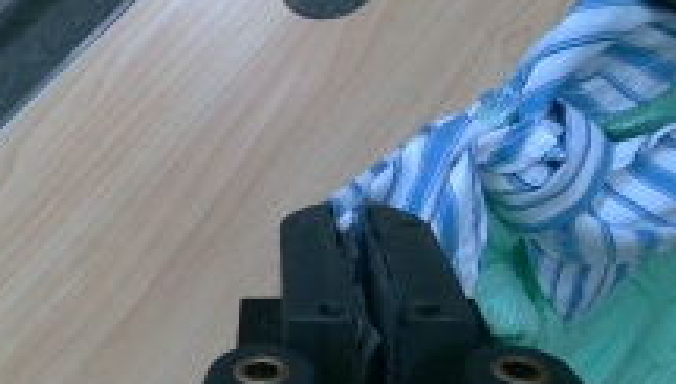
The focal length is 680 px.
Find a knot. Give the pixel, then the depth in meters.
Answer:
[551, 143], 0.115 meters

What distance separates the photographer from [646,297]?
0.183 metres

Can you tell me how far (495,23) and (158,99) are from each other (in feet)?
0.528

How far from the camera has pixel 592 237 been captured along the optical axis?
0.137 metres

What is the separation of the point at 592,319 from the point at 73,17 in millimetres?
1126

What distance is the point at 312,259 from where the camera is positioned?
0.091m

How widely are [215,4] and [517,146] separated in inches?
10.52

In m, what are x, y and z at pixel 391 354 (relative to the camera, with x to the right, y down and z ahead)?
(0.006, 0.019, 0.078)

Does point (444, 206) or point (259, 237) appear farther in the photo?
point (259, 237)

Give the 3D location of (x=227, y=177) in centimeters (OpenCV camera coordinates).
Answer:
(-4.9, -0.6, 29.8)

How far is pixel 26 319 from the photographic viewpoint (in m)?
0.274

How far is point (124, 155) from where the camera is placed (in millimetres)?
310

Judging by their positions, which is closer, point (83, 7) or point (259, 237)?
point (259, 237)

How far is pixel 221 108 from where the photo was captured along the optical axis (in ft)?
1.041

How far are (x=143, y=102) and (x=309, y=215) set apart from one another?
0.781 feet

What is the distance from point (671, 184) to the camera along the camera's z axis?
14.1 centimetres

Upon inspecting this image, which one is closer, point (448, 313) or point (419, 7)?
point (448, 313)

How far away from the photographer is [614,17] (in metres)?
0.136
